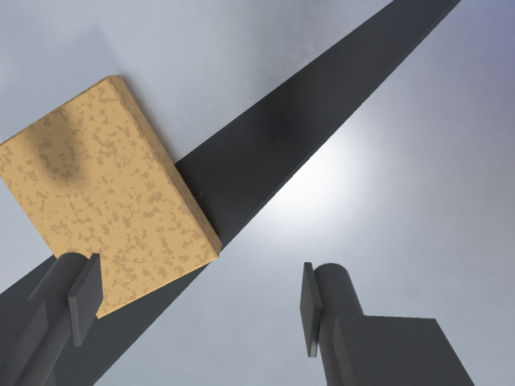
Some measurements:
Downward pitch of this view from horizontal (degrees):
75°
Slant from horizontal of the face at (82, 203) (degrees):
0°
